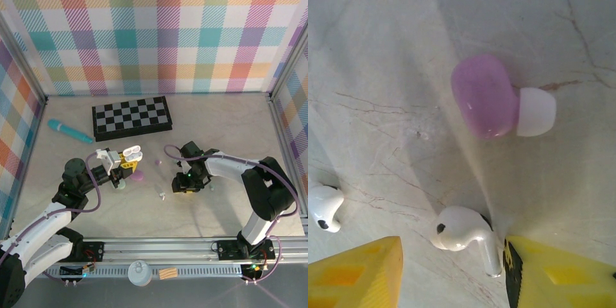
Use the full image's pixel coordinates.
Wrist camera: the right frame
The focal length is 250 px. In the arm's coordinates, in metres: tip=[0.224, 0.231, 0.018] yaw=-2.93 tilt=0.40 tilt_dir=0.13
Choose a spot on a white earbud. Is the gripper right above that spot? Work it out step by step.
White earbud: at (460, 231)
Where the gripper would land: (452, 249)
Gap right in the image ≈ 0.003 m
Gap up in the image ≈ 0.010 m
Image right, in the arm's axes = (cos(yaw), sin(yaw)) = (cos(-2.93), sin(-2.93)) = (-0.978, -0.210)
Image up, in the arm's axes = (-sin(yaw), cos(yaw)) = (0.210, -0.978)
Move = gap right × image right + gap up × image up = 0.003 × (-0.978, -0.210) + 0.010 × (0.210, -0.978) = (-0.001, -0.010) m
Goal = tip + move = (0.224, 0.231) + (-0.001, -0.010) = (0.223, 0.221) m
Length of the move = √((-0.001)² + (-0.010)²) = 0.010 m
Lined up (within 0.02 m)? 0.010 < 0.02, so yes
